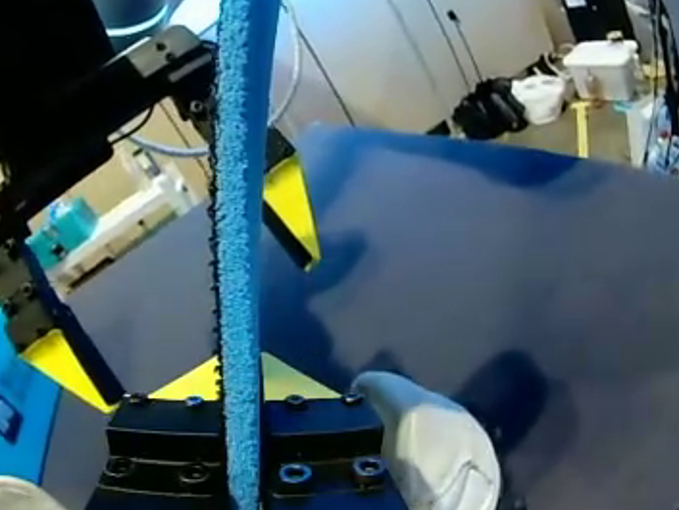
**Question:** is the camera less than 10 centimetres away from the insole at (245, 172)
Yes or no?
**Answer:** yes

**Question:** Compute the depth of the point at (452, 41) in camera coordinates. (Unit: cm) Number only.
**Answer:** 214.1

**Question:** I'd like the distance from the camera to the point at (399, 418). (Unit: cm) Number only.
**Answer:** 11.6

